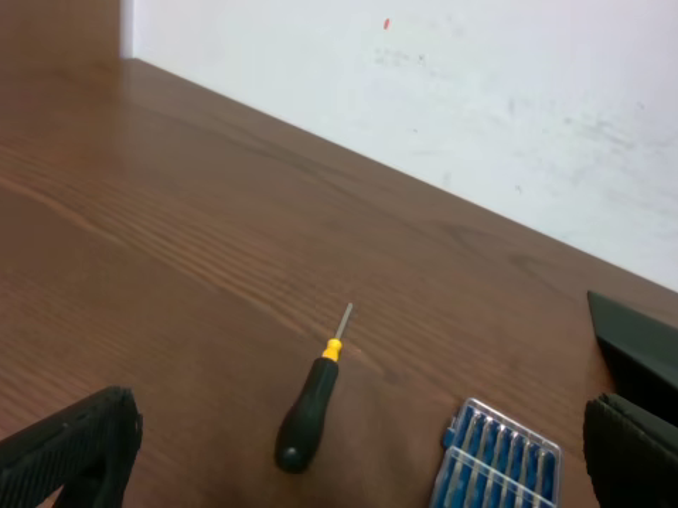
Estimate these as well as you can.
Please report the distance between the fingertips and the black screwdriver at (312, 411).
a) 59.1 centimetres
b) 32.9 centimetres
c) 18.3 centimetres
c
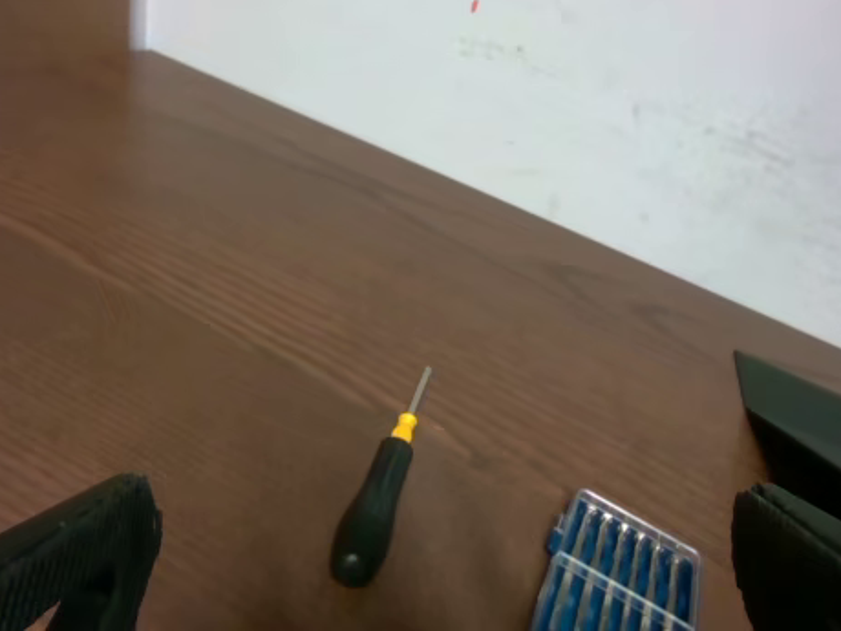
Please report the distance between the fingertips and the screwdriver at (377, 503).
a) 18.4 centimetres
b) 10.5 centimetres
a
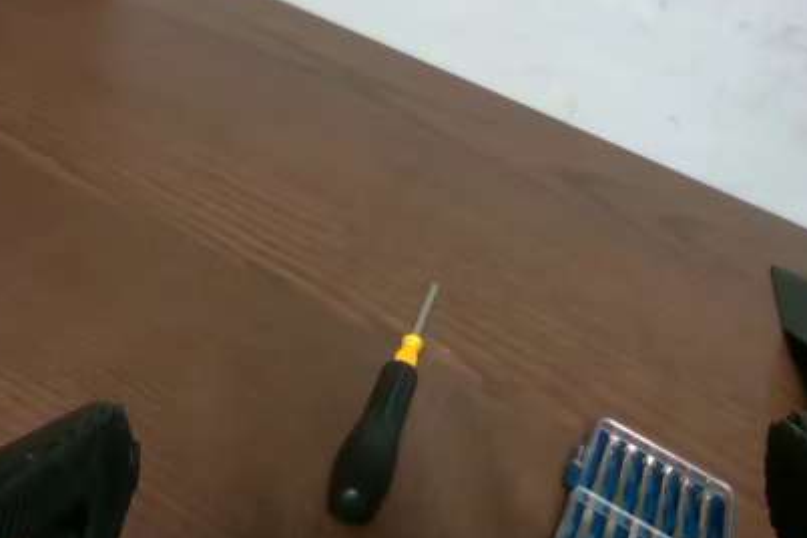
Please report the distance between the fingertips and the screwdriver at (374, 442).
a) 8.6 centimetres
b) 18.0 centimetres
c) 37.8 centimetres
b
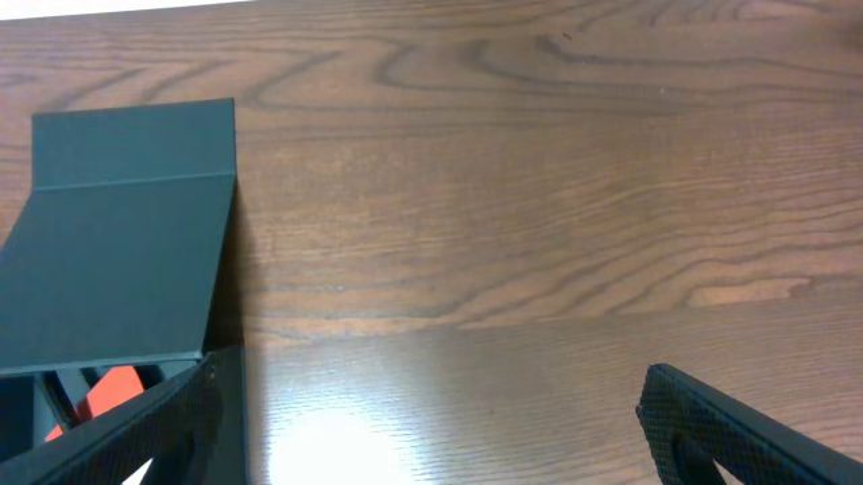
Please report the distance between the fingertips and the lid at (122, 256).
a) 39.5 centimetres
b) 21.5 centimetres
a
